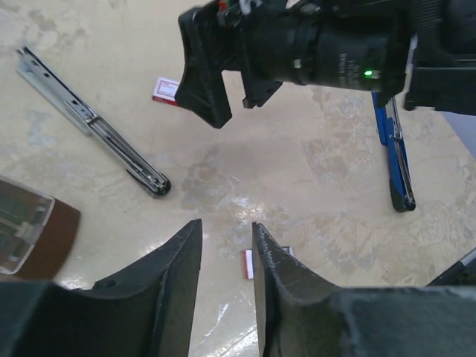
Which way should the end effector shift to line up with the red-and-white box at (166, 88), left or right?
Left
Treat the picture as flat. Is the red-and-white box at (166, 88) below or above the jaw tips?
Above
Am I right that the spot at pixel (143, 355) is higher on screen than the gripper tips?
No
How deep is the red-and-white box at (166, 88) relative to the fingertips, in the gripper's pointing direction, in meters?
0.328 m
